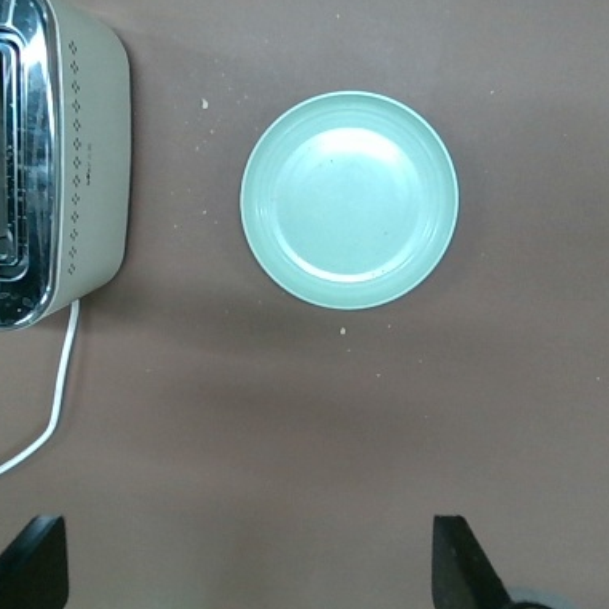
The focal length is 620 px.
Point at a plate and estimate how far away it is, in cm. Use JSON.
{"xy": [347, 191], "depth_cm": 58.4}
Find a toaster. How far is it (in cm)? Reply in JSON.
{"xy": [24, 72], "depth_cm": 40.3}
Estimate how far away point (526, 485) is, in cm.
64.4
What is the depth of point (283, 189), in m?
0.586
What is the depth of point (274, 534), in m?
0.671
